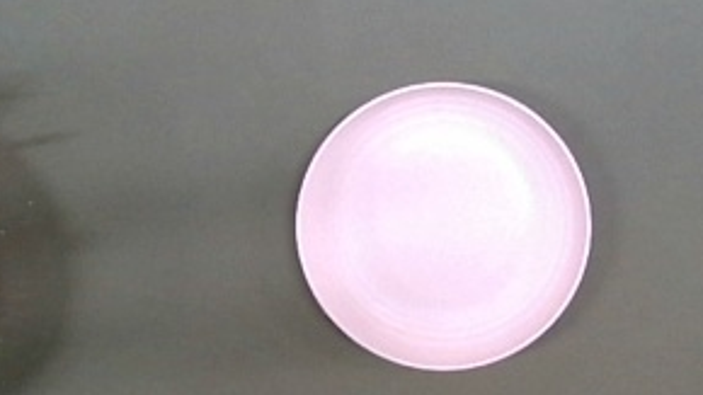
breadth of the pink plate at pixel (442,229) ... 20 cm
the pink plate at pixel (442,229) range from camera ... 65 cm
